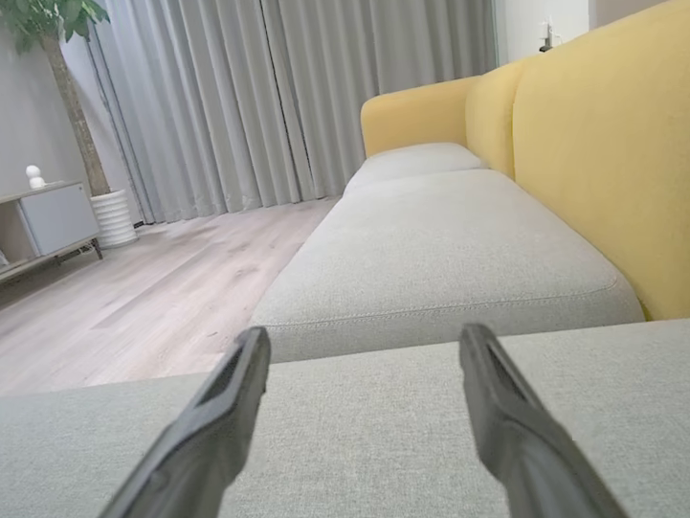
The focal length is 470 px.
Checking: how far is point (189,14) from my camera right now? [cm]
The camera is 353.1cm from point (189,14).
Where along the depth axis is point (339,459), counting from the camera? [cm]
Its depth is about 28.8cm.
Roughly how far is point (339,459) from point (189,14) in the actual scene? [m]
3.893m or so.
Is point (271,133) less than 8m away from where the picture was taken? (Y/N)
Y
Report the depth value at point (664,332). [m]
Point (664,332) sits about 0.399m away.
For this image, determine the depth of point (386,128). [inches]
About 114.5in from the camera.
